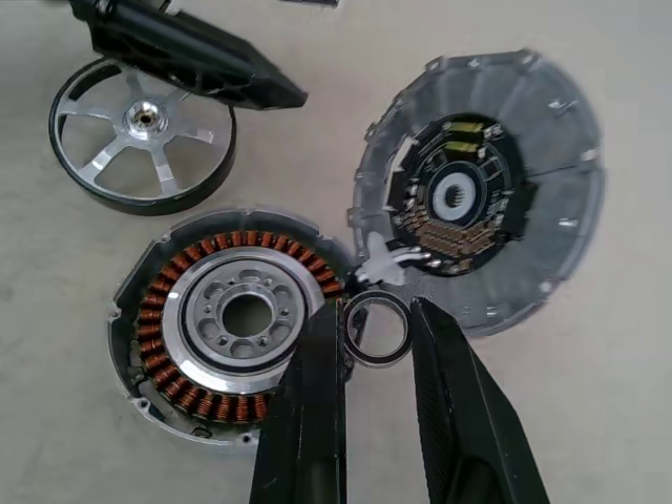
distance camera pixel 99,475
A rough figure will do. Use a full sentence.
=> The distance from the camera to pixel 99,475 is 5 inches.
How far does the camera sit from pixel 258,59? A rough figure will do. Use a full sentence.
=> The camera's distance to pixel 258,59 comes out to 6 inches.
What depth would a depth sensor at the camera report for pixel 265,320? A rough figure will do. Use a full sentence.
=> Pixel 265,320 has a depth from the camera of 6 inches.
Can you estimate how far pixel 258,59 is from pixel 265,320? A rough figure will do. Use a full sentence.
=> The estimated distance from pixel 258,59 to pixel 265,320 is 4 inches.
how far is pixel 433,223 from pixel 99,475 in real life
A rough figure will do. Use a full sentence.
=> Measured point to point, pixel 99,475 and pixel 433,223 are 6 inches apart.
Estimate the distance from the camera to pixel 433,223. A rough figure will do. Use a full sentence.
=> Seen from the camera, pixel 433,223 lies at a depth of 6 inches.
